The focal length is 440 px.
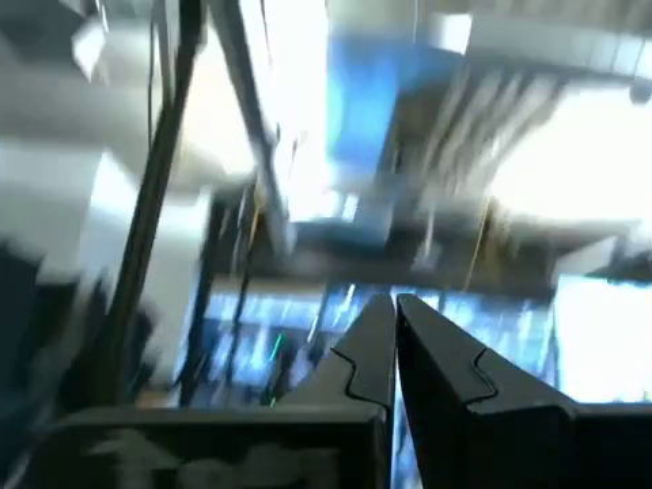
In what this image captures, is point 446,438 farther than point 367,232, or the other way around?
point 367,232

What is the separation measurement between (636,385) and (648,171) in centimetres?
138.2

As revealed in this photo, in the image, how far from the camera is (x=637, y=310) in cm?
287.7

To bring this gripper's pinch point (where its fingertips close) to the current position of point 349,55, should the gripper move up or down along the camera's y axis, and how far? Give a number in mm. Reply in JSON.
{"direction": "up", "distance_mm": 862}

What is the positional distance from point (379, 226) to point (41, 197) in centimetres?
200.0

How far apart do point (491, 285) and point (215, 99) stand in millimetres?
2131

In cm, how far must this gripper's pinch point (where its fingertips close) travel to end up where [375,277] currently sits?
297.7

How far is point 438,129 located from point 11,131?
2.355 metres

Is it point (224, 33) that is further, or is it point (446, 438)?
point (224, 33)

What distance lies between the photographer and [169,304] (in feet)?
10.232

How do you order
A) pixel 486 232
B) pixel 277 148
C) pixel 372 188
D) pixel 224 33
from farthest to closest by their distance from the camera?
pixel 486 232, pixel 372 188, pixel 277 148, pixel 224 33

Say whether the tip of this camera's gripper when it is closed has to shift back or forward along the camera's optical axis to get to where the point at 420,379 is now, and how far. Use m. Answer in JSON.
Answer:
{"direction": "back", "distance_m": 0.024}

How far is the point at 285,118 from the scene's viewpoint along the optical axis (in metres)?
2.344

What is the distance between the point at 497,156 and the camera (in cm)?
242.0

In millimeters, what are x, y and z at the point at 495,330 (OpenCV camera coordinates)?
(1132, 576, 2899)

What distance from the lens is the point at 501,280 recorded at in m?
3.012

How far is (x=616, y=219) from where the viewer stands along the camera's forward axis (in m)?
2.714

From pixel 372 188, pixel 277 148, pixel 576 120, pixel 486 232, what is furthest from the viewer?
pixel 486 232

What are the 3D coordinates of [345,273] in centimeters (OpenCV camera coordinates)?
(14.1, 20.1, 306.8)

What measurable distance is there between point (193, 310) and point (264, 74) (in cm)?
157.0

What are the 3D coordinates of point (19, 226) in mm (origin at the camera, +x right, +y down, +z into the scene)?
(-1645, -99, 2504)

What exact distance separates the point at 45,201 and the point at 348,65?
1.829 m

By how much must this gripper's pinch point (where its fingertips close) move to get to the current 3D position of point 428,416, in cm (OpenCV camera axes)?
(0.1, 1.2, -2.8)

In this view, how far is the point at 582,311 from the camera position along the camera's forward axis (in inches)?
114.06

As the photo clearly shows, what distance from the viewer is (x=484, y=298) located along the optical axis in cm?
297.7

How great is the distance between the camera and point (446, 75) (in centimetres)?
202.8

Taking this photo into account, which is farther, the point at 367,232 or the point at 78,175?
the point at 367,232
